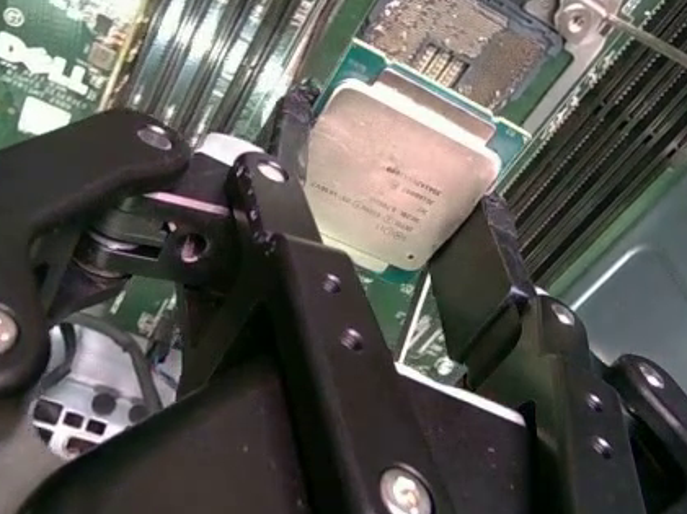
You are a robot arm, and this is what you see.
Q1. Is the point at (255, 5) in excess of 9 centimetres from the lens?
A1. yes

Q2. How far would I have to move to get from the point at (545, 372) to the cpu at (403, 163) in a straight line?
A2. Looks like 5.8 centimetres.

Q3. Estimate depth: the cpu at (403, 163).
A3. 14.2 centimetres or so.

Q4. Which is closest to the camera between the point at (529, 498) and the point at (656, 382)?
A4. The point at (529, 498), I think.

